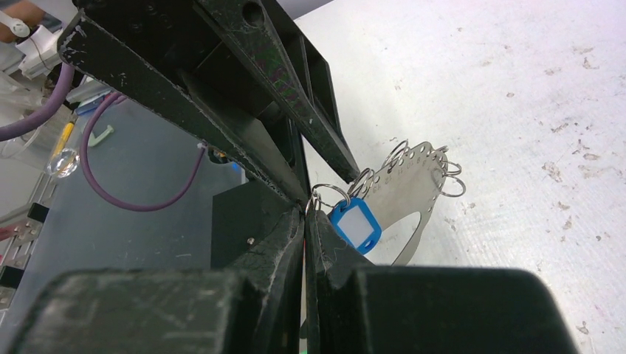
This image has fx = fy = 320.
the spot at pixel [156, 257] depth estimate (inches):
16.5
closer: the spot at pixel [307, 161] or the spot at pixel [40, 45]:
spot at pixel [307, 161]
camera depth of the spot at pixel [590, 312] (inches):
8.8
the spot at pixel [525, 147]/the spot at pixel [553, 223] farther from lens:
spot at pixel [525, 147]
